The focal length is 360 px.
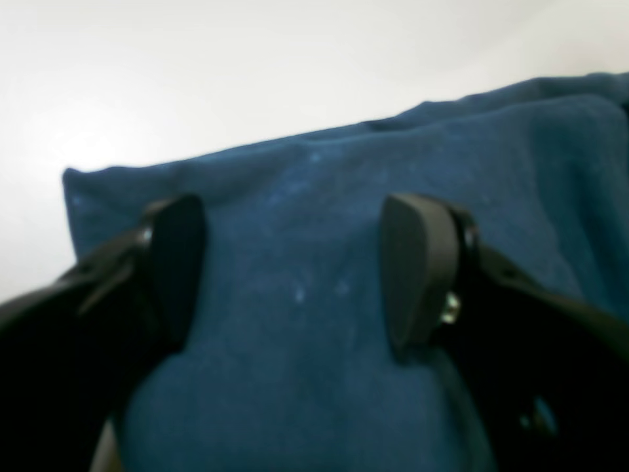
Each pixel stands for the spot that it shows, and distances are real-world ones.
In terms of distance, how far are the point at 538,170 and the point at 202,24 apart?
5.65 inches

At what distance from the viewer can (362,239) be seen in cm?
11.2

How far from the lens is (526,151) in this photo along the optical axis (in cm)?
13.2

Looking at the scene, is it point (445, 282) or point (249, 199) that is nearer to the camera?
point (445, 282)

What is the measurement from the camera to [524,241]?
12.1 cm

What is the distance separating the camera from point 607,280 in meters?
0.13

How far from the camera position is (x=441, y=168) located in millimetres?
126

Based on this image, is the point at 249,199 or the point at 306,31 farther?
the point at 306,31

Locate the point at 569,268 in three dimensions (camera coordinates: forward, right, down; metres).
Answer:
(0.125, 0.086, 0.011)

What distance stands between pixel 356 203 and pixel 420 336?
0.05 m

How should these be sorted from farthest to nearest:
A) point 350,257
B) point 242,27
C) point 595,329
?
point 242,27
point 350,257
point 595,329

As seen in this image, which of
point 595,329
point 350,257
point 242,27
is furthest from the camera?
point 242,27

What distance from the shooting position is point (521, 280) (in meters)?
0.07

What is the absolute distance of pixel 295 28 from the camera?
0.16 metres

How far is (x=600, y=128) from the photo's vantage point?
0.434 feet

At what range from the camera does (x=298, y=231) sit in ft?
0.36

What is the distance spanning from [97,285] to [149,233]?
0.01m

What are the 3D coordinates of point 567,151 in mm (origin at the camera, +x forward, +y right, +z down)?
(132, 90, -30)

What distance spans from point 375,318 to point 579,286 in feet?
0.24

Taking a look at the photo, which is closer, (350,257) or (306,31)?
(350,257)

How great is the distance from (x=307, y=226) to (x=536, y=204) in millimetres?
82

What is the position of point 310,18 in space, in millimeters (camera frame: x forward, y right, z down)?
(160, -2, -98)

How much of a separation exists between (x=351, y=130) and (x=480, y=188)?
0.185 ft
